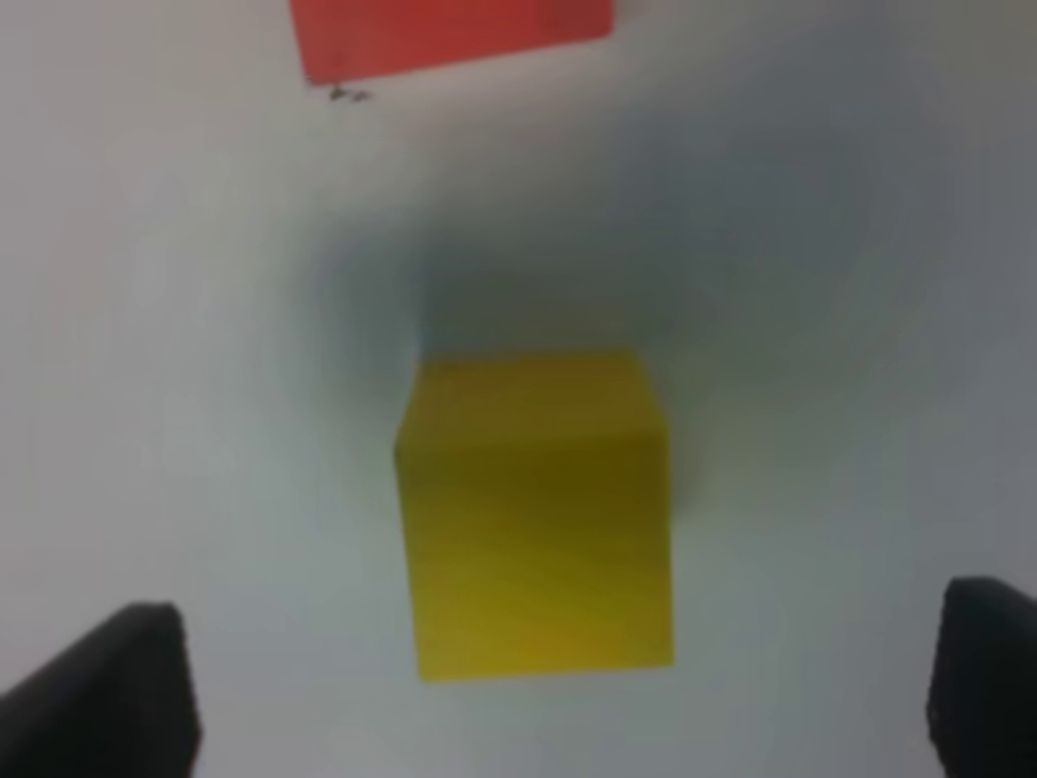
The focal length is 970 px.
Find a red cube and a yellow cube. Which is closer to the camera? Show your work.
Red cube: pixel (446, 33), depth ≈ 13.0 cm
Yellow cube: pixel (538, 512), depth ≈ 15.1 cm
Comparison: 13.0 < 15.1
Closer to the camera: red cube
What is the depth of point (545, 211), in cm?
17.3
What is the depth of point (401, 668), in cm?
20.9
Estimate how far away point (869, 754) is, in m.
0.209
